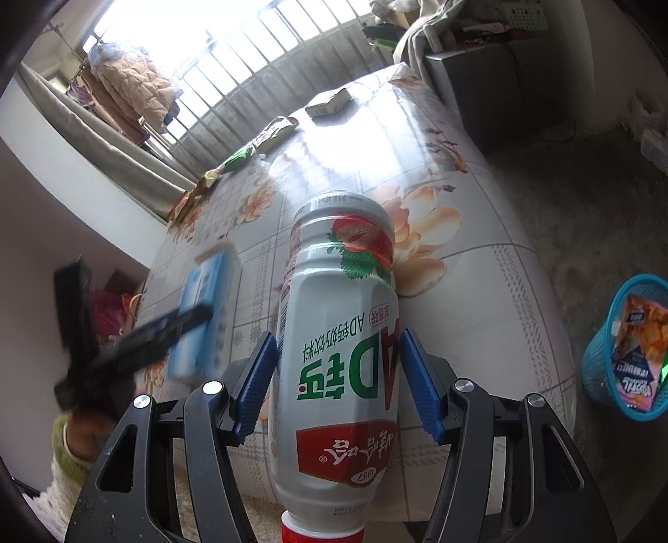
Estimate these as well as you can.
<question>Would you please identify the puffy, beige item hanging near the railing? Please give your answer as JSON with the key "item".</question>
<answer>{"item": "padded jacket"}</answer>
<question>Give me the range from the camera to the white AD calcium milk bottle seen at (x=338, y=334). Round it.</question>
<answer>Roughly 4 in from the viewpoint.</answer>
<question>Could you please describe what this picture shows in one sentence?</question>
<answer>A gripper with blue pads is positioned around an upside-down white, red and green drink bottle over a table with a floral covering, while a hand holds another black gripper near a blue and white package on the left.</answer>
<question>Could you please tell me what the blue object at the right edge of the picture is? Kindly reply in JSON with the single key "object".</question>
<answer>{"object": "small basket or bin with a snack packet in it"}</answer>
